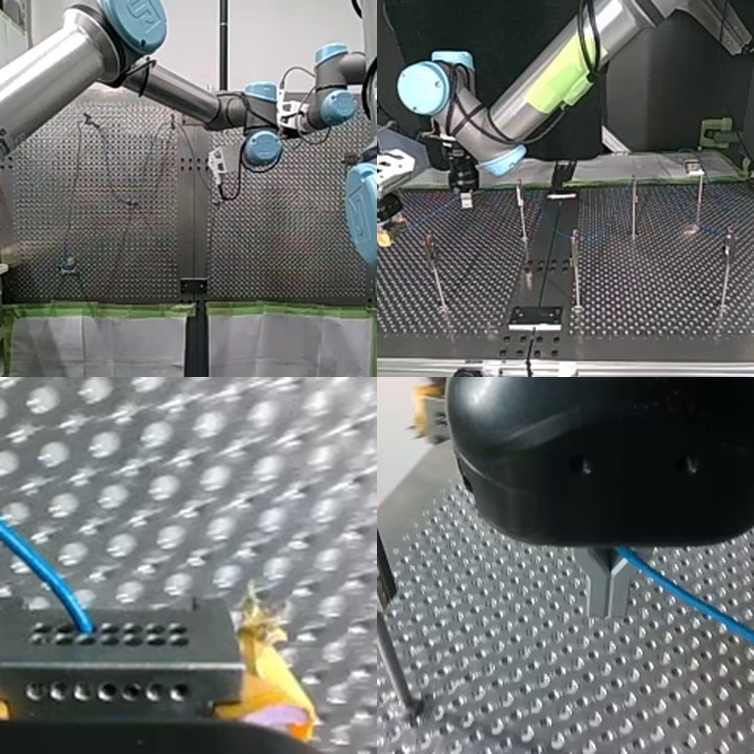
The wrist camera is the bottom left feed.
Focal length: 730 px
Identify the one closer to the camera: the grey connector at column 105, row 672 or the surface at column 365, row 733.
Answer: That's the grey connector at column 105, row 672.
How far from the surface at column 365, row 733 is the grey connector at column 105, row 672?
Answer: Roughly 10.1 in in a straight line.
The surface at column 276, row 438 — depth?
Answer: I'd say 12.1 in.
Range to the surface at column 196, row 518?
Answer: Roughly 12.5 in from the viewpoint.
What's the length of the vector from the surface at column 134, row 421 to the surface at column 317, row 509?
Answer: About 3.4 in, straight-line.
If you measured straight from the surface at column 310, row 412 to the surface at column 6, row 513 with a ruler, what would you get?
Answer: That's roughly 5.3 in.
